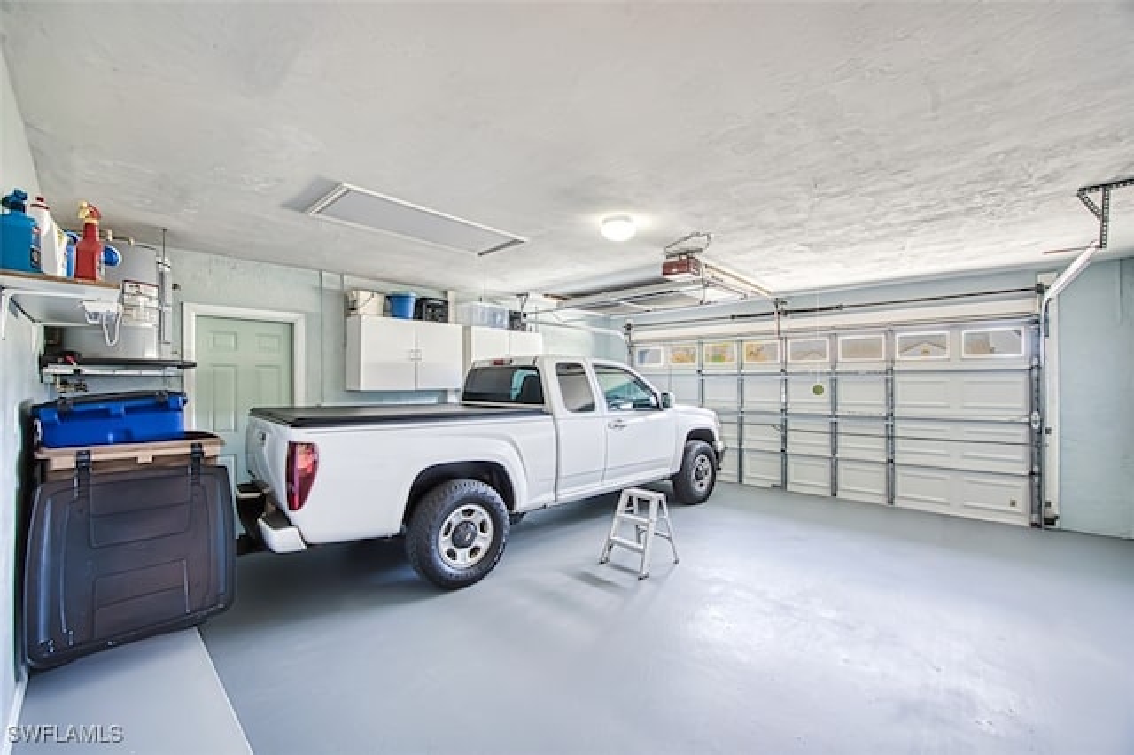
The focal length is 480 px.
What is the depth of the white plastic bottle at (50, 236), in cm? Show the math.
Edge pixels: (41, 196), (58, 277)
Actual span ~ 28.2 cm
Span in the image = sqrt((58 - 41)**2 + (277 - 196)**2) = 83 px
Depth = focal length * actual span / span in the image = 480 * 28.2 / 83 = 163.1 cm
